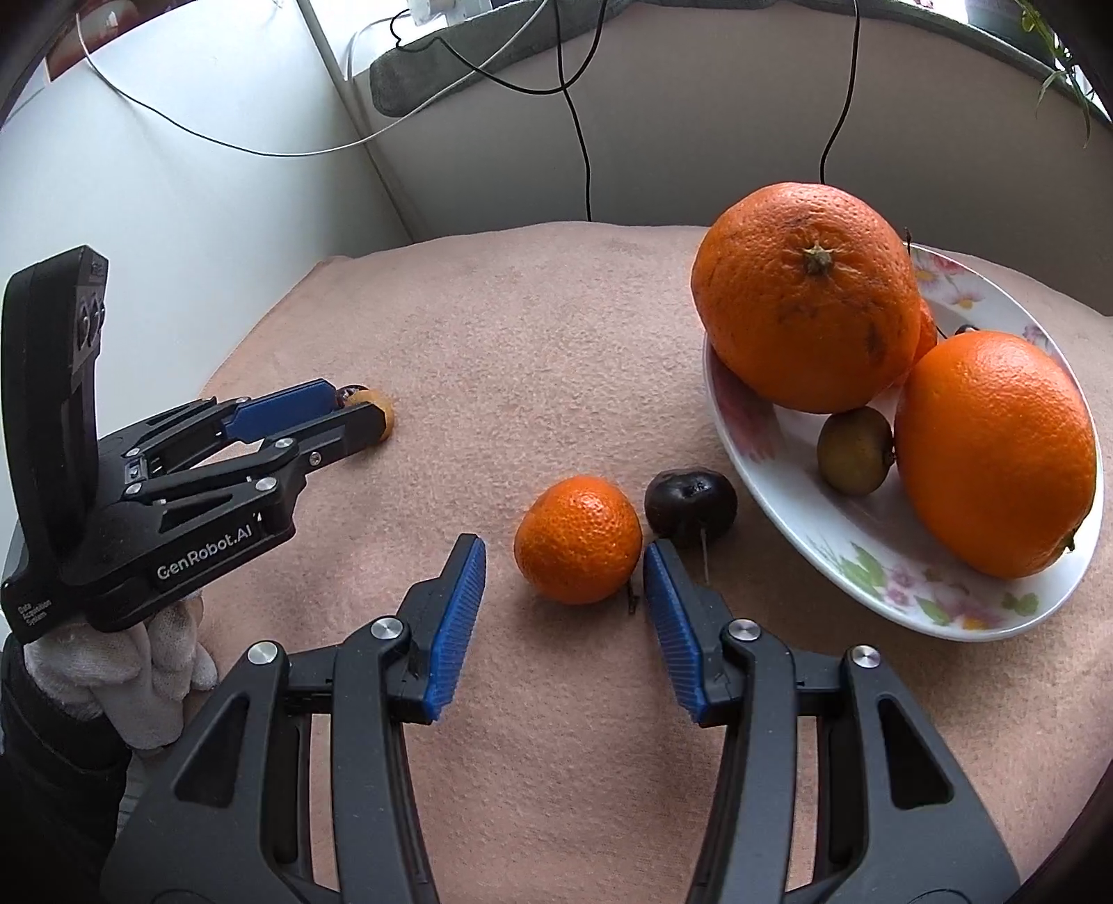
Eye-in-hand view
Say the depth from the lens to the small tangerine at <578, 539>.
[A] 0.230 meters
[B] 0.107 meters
B

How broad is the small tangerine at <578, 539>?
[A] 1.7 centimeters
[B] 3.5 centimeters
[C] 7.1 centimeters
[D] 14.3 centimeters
B

